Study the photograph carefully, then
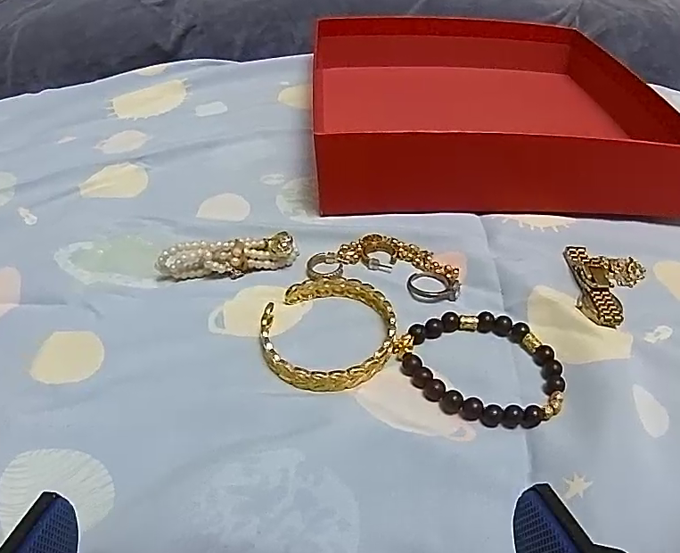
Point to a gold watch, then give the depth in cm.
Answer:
[600,284], 24.5 cm

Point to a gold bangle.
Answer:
(331, 344)

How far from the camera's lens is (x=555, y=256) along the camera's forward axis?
0.270 meters

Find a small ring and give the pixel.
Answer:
(385,254)

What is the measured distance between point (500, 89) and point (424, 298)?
0.271m

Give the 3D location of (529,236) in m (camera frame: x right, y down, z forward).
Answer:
(0.101, -0.023, 0.281)

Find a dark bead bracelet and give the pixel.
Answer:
[483,371]

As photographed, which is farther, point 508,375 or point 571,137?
point 571,137

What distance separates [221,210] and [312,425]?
0.152 m

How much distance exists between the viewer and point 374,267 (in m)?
0.263

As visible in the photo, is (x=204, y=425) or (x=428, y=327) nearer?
(x=204, y=425)

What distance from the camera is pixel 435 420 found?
19.5cm

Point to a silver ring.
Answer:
(429, 284)

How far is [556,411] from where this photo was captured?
197mm

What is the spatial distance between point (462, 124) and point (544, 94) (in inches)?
4.22

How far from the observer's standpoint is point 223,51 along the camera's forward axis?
0.866 meters

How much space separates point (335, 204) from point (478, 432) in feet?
0.488

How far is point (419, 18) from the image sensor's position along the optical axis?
44.6 centimetres

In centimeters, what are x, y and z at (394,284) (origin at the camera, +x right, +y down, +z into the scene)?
(2.5, 0.4, 25.4)

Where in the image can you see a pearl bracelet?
(225,257)

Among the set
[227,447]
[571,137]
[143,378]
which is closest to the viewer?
[227,447]

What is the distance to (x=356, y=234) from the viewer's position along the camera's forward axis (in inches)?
11.12

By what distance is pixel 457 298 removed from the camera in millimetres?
246
